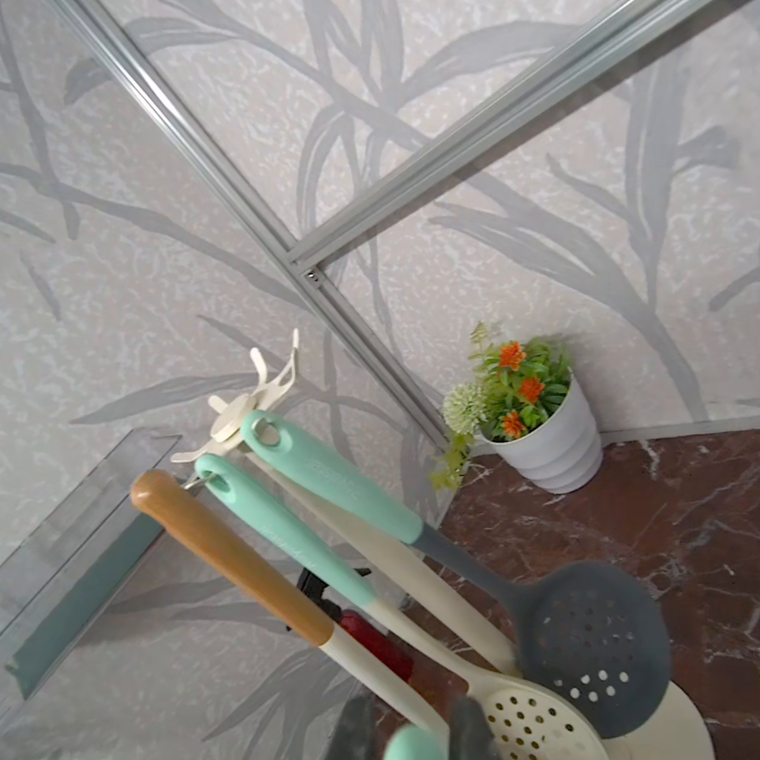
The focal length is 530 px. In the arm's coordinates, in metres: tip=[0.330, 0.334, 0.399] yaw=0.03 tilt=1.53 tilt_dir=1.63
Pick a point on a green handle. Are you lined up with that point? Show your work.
Green handle: at (300, 455)
Going straight down, the gripper lands: below the picture
Offset right in the picture ≈ -0.064 m
Offset up in the picture ≈ 0.141 m
Picture right, in the arm's axes = (cos(yaw), sin(yaw)) = (cos(0.03), sin(0.03)) = (1.000, 0.030)
Picture up, in the arm's axes = (-sin(yaw), cos(yaw)) = (-0.030, 1.000)
Move = offset right · picture right + offset up · picture up = -0.064 · (1.000, 0.030) + 0.141 · (-0.030, 1.000) = (-0.068, 0.139) m
New position = tip + move = (0.330, 0.334) + (-0.068, 0.139) = (0.262, 0.473) m
Distance to move = √((-0.068)² + 0.139²) = 0.155 m
Lined up (within 0.02 m)? 0.155 ≥ 0.02, so no
